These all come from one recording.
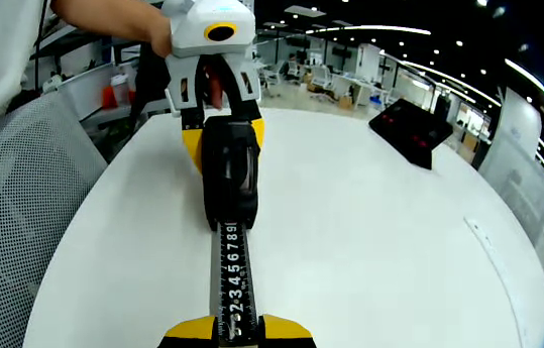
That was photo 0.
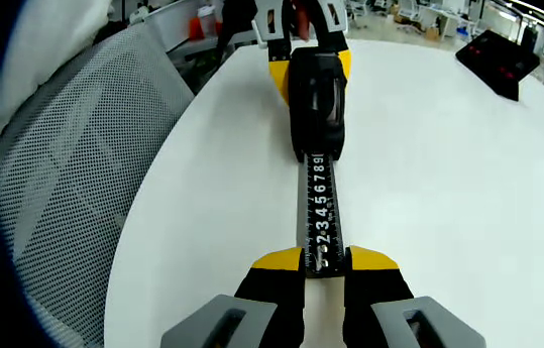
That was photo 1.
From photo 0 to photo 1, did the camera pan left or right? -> Left.
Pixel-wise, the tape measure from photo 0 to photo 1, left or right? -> Right.
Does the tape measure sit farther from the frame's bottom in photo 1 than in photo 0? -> Yes.
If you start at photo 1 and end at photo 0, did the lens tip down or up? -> Up.
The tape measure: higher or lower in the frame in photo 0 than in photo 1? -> Lower.
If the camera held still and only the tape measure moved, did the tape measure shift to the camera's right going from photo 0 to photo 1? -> Yes.
